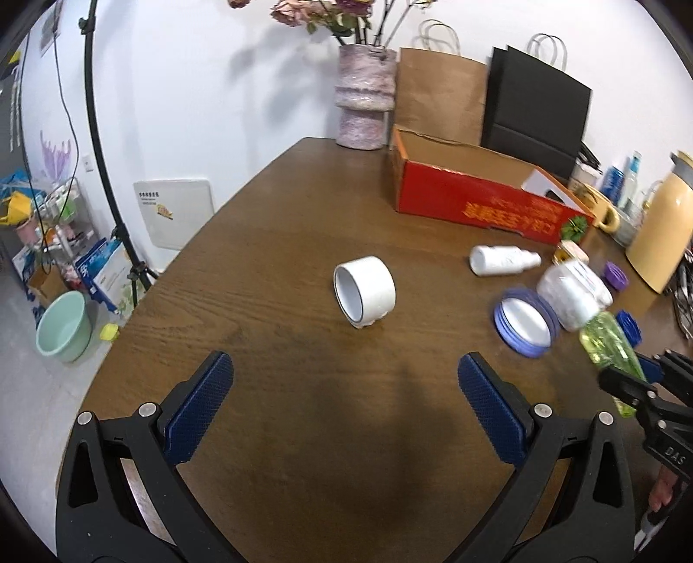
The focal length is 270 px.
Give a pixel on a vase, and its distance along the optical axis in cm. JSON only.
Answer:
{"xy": [366, 100], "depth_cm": 44.8}

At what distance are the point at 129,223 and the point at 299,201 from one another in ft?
3.721

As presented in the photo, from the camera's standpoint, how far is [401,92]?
0.489 meters

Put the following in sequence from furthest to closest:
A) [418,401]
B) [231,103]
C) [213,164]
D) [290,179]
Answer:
[213,164], [231,103], [290,179], [418,401]

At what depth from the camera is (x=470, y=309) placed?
213 mm

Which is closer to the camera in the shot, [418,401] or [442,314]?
[418,401]

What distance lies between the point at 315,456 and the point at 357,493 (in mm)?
33

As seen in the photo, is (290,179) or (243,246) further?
(290,179)

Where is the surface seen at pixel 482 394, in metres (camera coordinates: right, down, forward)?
(0.052, 0.045, 0.084)

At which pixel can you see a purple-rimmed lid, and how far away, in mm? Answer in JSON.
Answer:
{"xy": [524, 323], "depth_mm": 198}

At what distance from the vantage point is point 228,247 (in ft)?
0.837

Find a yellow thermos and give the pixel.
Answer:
(663, 234)

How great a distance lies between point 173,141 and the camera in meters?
0.670

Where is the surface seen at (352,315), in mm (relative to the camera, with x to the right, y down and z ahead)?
(6, 30, 195)

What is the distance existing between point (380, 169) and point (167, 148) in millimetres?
744

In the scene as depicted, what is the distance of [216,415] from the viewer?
13.4 centimetres

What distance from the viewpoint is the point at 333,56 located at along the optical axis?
48.4cm

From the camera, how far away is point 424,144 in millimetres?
458

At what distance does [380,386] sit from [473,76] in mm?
623

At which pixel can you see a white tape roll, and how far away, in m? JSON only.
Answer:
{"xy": [366, 290], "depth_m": 0.167}

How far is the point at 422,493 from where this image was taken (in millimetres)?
106
